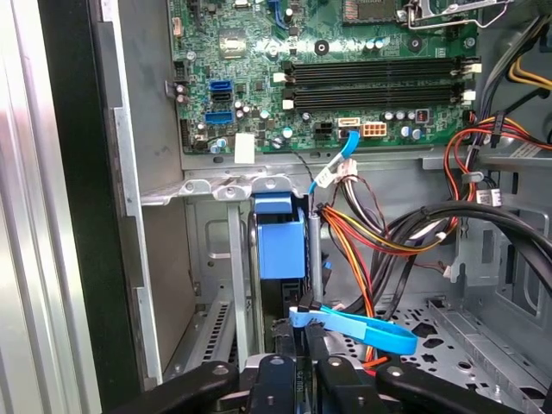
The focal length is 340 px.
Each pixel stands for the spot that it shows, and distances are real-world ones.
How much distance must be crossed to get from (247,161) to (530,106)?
25.4 cm

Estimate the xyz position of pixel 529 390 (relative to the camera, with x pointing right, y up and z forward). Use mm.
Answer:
(158, -112, 211)

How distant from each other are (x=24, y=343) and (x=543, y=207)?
1.520 feet

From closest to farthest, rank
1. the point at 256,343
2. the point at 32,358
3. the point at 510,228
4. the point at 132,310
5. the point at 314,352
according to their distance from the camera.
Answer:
the point at 314,352 < the point at 132,310 < the point at 256,343 < the point at 510,228 < the point at 32,358

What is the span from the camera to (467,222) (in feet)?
0.845

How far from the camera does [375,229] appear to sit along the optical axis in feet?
0.922

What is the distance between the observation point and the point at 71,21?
0.127 m

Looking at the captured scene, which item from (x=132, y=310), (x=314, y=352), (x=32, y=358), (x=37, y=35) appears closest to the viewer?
(x=314, y=352)

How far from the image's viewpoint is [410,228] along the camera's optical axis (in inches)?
10.26

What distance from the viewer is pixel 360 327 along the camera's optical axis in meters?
0.164

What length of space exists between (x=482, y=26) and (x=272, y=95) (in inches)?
6.59

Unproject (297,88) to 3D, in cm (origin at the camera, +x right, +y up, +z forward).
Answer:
(1.8, 10.1, 27.9)

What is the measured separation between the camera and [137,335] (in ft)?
0.499

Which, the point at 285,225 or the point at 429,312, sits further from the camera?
the point at 429,312

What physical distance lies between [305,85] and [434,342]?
0.229 metres

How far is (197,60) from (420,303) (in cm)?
29.8

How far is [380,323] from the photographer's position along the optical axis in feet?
0.541

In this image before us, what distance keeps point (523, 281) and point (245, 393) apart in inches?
10.98

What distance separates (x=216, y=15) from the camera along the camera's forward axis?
0.273m

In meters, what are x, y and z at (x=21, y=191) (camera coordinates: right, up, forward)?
(-0.238, 0.018, 0.316)

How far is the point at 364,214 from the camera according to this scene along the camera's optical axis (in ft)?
0.920

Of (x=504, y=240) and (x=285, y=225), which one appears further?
(x=504, y=240)
